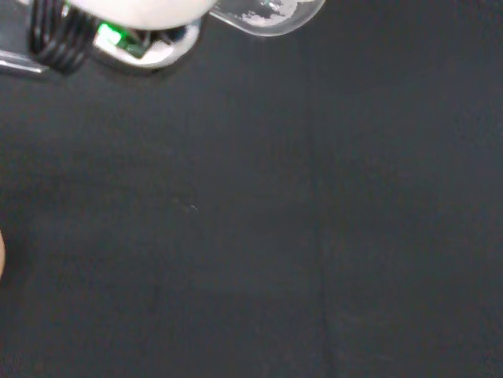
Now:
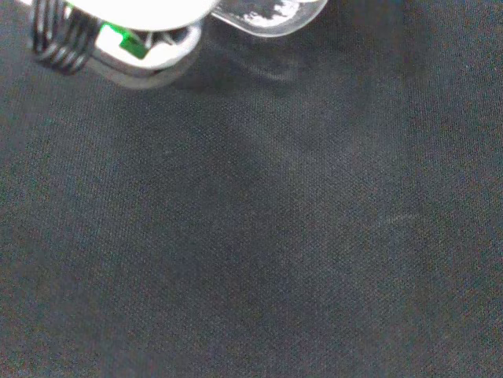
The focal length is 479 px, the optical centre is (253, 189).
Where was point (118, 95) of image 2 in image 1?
[218, 120]
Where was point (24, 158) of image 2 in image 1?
[190, 137]
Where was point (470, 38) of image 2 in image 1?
[339, 110]
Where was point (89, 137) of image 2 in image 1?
[210, 132]
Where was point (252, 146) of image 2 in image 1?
[263, 139]
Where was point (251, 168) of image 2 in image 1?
[263, 146]
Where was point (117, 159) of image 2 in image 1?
[219, 140]
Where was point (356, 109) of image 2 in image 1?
[298, 131]
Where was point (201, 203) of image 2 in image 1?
[247, 155]
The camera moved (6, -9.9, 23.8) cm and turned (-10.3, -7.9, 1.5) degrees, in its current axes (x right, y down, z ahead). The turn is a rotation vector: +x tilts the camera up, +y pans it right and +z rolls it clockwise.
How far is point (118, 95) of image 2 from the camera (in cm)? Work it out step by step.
Match in image 1: (218, 120)
Lens distortion: small
Without the rotation = (218, 120) rotated by (10.3, 7.9, -1.5) degrees = (281, 29)
Parallax in x = 281 − 118 = 163 px
Pixels from centre = 281 − 253 = 28 px
Depth = (focal length × move right − pixels from centre × move ahead) ÷ parallax = (479 × 6 − 28 × 23.8) ÷ 163 = (2874 − 666.4) ÷ 163 = 2207.6 ÷ 163 = 13.5 cm
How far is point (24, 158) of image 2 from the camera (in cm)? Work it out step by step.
Match in image 1: (190, 137)
Lens distortion: small
Without the rotation = (190, 137) rotated by (10.3, 7.9, -1.5) degrees = (253, 49)
Parallax in x = 253 − 24 = 229 px
Pixels from centre = 253 − 253 = 0 px
Depth = (focal length × move right − pixels from centre × move ahead) ÷ parallax = (479 × 6 − 0 × 23.8) ÷ 229 = (2874 − 0) ÷ 229 = 2874 ÷ 229 = 12.6 cm
